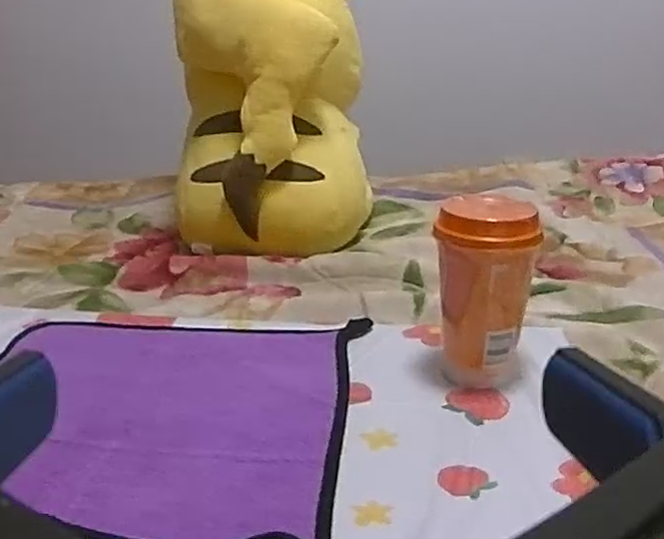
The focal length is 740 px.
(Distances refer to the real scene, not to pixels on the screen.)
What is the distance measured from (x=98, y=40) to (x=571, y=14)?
1.20 meters

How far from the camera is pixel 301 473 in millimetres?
442

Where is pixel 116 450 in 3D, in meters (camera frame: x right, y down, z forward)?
(-0.138, 0.120, 0.458)

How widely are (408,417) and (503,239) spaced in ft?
0.46

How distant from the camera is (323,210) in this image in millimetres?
845

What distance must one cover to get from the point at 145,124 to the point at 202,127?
1.04m

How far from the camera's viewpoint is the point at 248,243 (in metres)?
0.84

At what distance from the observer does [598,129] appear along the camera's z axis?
1.79 meters

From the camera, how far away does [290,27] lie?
768 millimetres

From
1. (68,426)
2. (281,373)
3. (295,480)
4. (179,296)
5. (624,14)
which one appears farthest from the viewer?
(624,14)

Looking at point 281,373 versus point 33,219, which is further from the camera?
point 33,219

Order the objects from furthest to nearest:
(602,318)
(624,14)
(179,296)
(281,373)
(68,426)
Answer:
(624,14), (179,296), (602,318), (281,373), (68,426)

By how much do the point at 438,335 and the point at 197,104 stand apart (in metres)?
0.45

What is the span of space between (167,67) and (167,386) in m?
1.40

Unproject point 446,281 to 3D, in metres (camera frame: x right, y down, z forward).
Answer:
(0.083, 0.010, 0.531)

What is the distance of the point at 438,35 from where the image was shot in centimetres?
172.7

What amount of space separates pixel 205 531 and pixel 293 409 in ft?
0.46

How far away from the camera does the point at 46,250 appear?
90.9 centimetres

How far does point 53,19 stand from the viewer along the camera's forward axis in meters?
1.74

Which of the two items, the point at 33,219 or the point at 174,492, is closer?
the point at 174,492

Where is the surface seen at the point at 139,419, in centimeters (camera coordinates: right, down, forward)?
(-13.2, 10.6, 49.5)

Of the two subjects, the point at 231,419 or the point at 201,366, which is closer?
the point at 231,419

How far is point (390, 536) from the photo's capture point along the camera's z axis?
387mm
